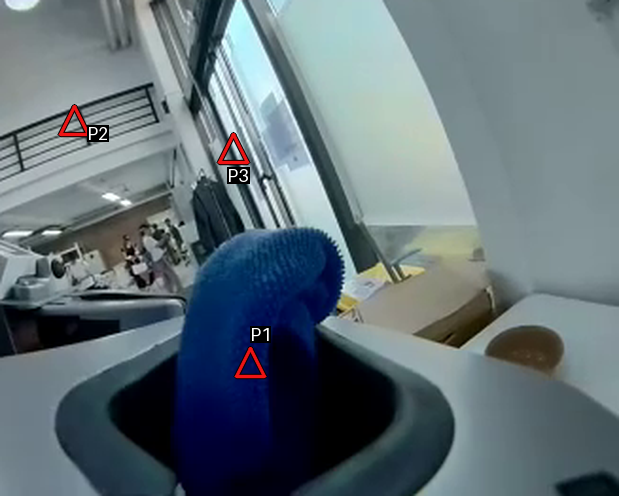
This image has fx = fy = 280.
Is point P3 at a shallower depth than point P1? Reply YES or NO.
NO.
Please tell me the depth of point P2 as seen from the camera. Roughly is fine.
That's 350 centimeters.
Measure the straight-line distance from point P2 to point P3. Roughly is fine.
Around 342 centimeters, point to point.
